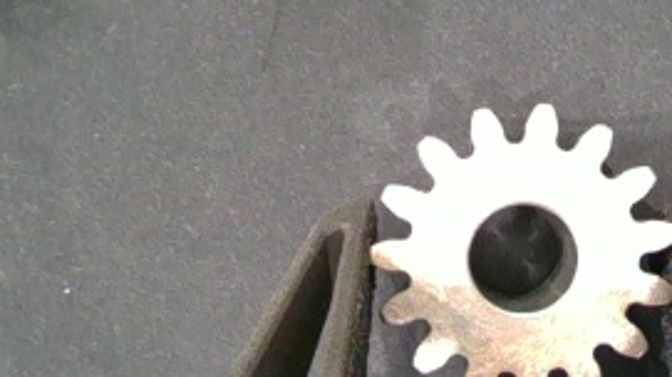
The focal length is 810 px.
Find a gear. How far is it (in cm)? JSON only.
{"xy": [531, 336], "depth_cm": 11.4}
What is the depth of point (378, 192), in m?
0.136
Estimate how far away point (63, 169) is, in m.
0.139
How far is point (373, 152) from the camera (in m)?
0.136
